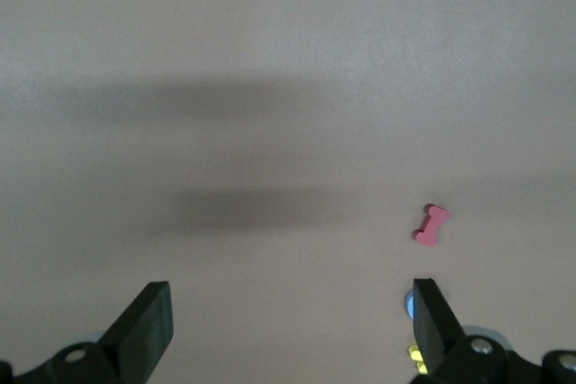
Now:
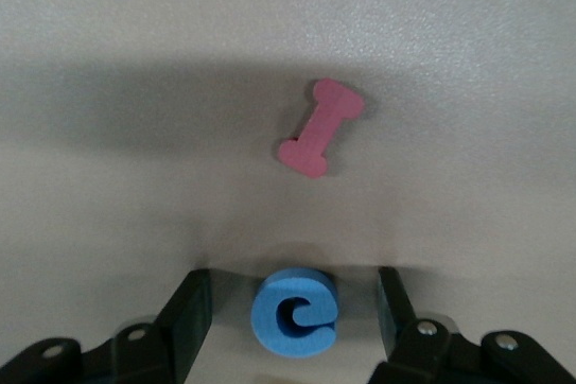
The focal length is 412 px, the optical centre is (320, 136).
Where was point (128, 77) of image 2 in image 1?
[347, 213]
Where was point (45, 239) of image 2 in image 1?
[312, 285]
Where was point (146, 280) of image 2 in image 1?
[358, 297]
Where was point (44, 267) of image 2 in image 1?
[312, 297]
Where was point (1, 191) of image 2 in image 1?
[293, 266]
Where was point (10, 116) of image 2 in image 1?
[297, 234]
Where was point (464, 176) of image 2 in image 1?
[493, 236]
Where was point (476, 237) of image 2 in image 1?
[501, 261]
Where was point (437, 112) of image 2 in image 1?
[479, 211]
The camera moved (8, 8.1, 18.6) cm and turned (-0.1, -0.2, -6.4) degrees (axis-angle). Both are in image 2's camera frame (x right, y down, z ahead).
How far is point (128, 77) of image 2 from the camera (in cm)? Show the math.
Match in image 1: (347, 213)
Lens distortion: small
With the camera's turn undone = (347, 213) rotated by (0.1, 0.2, 6.4) degrees = (340, 215)
Shift in x = 340 - 128 = 212 px
Pixels from centre = 340 - 320 = 20 px
Depth = (focal length · move right - pixels from centre · move ahead) / shift = (412 · 8 - 20 · 18.6) / 212 = (3296 - 372) / 212 = 2924 / 212 = 13.8 cm
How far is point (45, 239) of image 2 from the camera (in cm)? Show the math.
Match in image 1: (312, 285)
Lens distortion: small
With the camera's turn undone = (312, 285) rotated by (0.1, 0.2, 6.4) degrees = (297, 282)
Shift in x = 297 - 45 = 252 px
Pixels from centre = 297 - 320 = -23 px
Depth = (focal length · move right - pixels from centre · move ahead) / shift = (412 · 8 - (-23) · 18.6) / 252 = (3296 - (-427.8)) / 252 = 3723.8 / 252 = 14.8 cm
